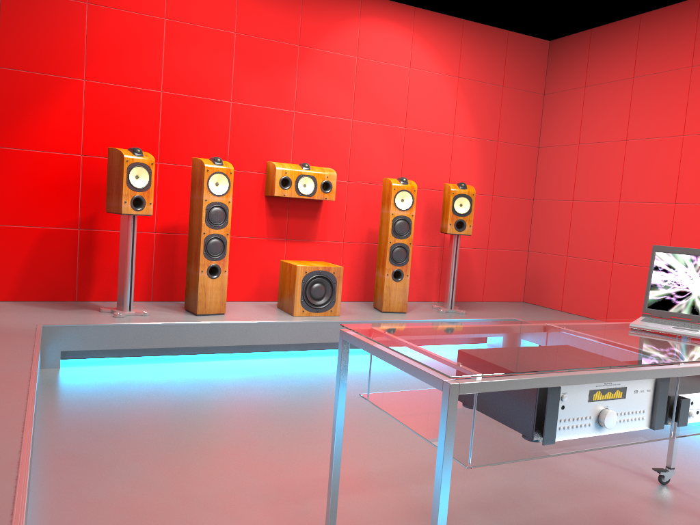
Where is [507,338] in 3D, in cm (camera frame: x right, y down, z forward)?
(45, 22, 173)

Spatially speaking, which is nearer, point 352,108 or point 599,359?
point 599,359

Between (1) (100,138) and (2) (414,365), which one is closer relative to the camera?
(2) (414,365)

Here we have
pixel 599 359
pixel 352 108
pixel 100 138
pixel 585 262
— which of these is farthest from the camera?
pixel 585 262

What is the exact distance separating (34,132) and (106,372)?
67.0 inches

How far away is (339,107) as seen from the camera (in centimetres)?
487

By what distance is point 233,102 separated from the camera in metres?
4.50

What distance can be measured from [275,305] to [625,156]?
3068mm

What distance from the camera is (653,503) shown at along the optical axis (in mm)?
2301

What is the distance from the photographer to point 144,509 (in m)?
1.98

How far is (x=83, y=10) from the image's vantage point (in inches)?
158

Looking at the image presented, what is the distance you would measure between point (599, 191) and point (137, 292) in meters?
3.83

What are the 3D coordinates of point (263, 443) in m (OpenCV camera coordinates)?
(-0.37, 0.77, 2.60)

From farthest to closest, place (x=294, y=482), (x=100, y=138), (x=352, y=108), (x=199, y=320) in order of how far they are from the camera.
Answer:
(x=352, y=108) → (x=100, y=138) → (x=199, y=320) → (x=294, y=482)

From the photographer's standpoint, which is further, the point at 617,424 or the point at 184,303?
the point at 184,303

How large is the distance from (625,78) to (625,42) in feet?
1.00

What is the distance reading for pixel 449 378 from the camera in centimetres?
127

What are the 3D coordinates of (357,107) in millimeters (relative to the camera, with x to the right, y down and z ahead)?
(64, -1263, 4946)

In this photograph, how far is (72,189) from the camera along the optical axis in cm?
409

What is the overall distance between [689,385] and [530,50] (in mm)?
4528

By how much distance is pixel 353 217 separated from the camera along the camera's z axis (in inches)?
198

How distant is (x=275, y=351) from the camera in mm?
4232

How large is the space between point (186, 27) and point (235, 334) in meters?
2.21
